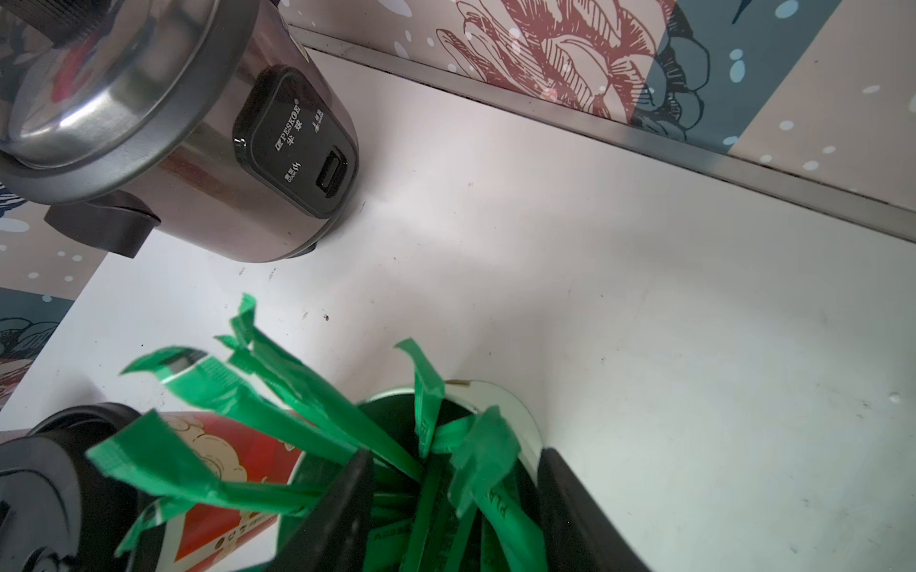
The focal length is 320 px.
What does the arm have to do, in the gripper's frame, to bring its fingertips to the black lid at (81, 519)?
1) left 128 mm / up 29 mm / forward 1 mm
2) left 128 mm / down 29 mm / forward 1 mm
3) right 128 mm / down 29 mm / forward 1 mm
4) right 128 mm / up 29 mm / forward 1 mm
Answer: 2)
